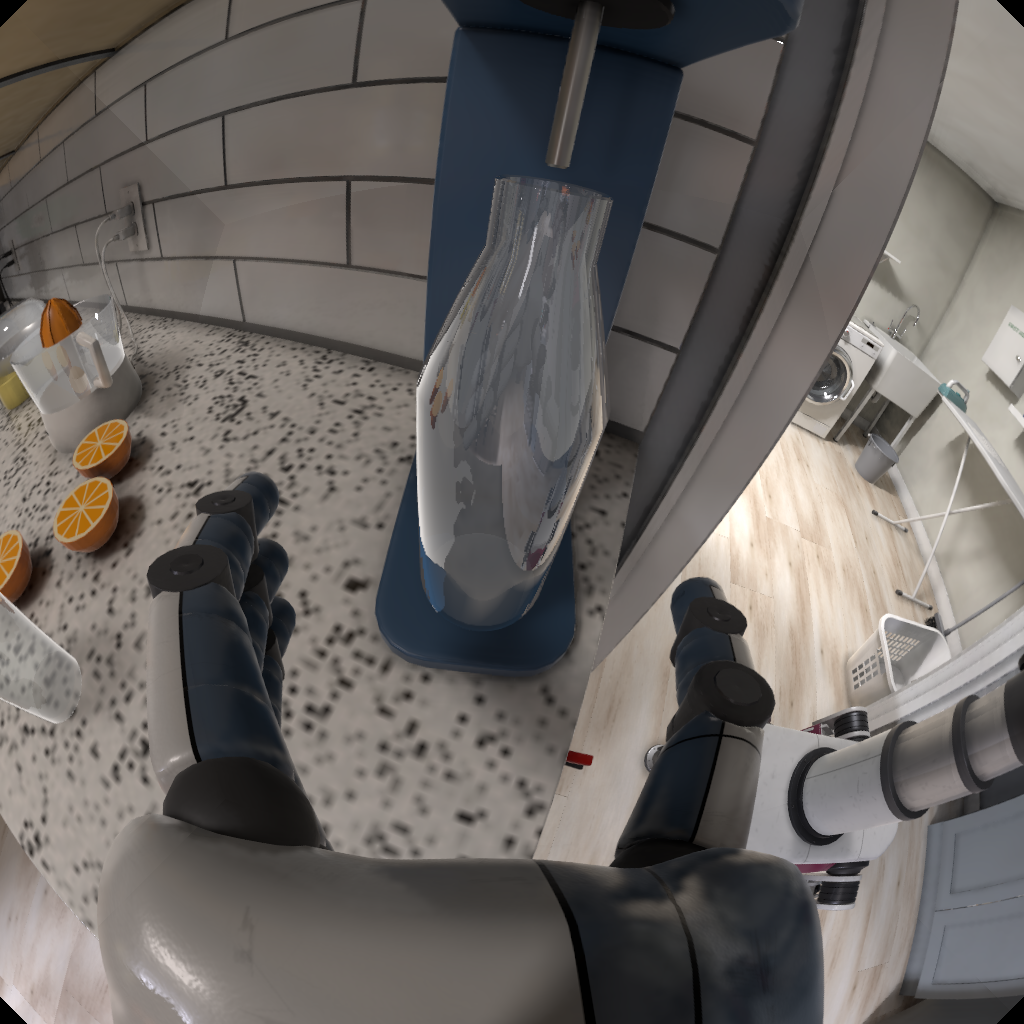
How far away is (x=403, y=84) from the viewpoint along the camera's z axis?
238mm

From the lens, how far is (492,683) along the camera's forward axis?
0.267 m

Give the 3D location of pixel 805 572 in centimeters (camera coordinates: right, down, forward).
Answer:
(133.8, 27.6, 160.6)

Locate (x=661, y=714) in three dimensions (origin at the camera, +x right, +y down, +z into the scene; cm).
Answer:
(45.7, 61.8, 114.3)

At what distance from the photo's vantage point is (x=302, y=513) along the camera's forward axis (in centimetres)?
33.0

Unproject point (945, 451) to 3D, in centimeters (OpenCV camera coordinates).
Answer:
(295.5, -41.2, 179.3)

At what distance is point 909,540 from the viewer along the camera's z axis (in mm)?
1933

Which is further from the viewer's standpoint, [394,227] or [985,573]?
[985,573]

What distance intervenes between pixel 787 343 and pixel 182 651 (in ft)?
1.406

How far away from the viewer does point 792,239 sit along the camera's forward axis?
239 mm

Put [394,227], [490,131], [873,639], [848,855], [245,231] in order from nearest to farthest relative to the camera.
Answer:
[490,131] → [394,227] → [245,231] → [848,855] → [873,639]

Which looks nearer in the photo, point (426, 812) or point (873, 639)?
point (426, 812)

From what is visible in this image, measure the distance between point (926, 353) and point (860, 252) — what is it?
366.5 cm

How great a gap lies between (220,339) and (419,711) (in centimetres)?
59.8

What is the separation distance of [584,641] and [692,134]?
16.09 inches

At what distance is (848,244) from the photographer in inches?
8.67

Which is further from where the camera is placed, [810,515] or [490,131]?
[810,515]

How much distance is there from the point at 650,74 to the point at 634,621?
70.7cm

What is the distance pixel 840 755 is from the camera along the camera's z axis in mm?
476

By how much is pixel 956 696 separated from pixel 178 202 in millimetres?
1899

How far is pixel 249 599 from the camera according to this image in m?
0.095

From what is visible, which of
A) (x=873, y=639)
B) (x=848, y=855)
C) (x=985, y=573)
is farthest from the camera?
(x=985, y=573)

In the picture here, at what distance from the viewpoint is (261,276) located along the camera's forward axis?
0.437m
